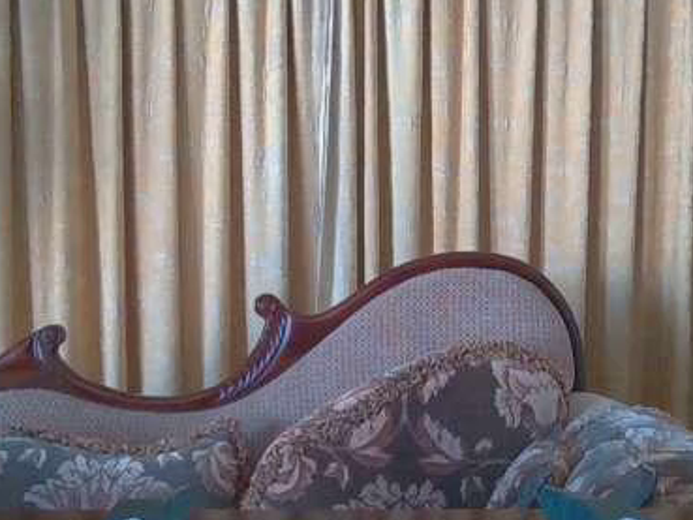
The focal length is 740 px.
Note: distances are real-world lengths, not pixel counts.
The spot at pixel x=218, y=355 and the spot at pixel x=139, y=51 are 1.0 meters apart.
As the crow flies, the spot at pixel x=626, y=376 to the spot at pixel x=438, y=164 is 1.0 meters.
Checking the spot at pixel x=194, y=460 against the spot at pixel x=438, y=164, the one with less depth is the spot at pixel x=194, y=460.
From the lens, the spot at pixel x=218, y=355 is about 2.4 meters away.
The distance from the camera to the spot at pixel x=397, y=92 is 2.5 meters.
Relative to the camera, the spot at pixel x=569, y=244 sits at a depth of 2.5 meters.
